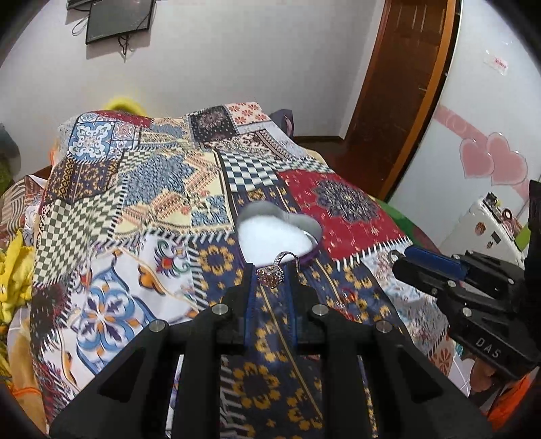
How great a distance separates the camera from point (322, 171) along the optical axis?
0.433 metres

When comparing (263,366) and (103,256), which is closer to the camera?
(263,366)

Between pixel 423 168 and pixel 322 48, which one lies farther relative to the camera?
pixel 322 48

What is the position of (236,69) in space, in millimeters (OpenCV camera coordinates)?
(-237, -999, 1131)

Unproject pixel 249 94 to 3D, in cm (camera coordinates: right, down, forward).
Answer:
(-16.0, -89.7, 132.3)

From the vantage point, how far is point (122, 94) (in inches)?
33.62

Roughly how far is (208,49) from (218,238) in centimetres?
131.6

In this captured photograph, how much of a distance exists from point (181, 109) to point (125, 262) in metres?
1.320

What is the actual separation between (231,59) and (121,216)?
1.331 metres

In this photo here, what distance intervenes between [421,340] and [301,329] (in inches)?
7.85

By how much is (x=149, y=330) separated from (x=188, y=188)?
26.0 cm

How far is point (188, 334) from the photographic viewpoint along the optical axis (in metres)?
0.065

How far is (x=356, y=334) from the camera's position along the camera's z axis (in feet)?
0.213

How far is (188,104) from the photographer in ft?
3.800

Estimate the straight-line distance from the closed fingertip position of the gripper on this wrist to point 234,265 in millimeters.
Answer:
107

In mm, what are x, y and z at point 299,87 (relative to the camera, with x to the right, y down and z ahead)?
(228, -1066, 1461)

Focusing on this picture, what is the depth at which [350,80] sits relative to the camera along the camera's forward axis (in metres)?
1.599

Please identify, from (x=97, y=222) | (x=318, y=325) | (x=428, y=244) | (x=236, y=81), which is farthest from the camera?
(x=236, y=81)

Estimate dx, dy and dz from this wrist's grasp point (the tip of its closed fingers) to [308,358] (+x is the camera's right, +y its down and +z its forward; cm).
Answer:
(3.4, 9.2, 2.2)

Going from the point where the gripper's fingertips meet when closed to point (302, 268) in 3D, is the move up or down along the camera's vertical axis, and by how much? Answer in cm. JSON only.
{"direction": "down", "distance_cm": 2.3}

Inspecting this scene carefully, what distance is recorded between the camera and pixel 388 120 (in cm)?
144.3

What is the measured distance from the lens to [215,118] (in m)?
0.645

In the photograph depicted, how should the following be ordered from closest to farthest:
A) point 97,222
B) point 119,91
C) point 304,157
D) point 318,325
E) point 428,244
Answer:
point 318,325
point 97,222
point 428,244
point 304,157
point 119,91

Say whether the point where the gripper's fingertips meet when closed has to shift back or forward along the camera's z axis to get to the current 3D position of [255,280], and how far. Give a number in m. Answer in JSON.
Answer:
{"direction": "back", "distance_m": 0.023}

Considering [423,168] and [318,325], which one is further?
[423,168]

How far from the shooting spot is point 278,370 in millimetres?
142

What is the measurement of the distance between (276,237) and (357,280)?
0.350ft
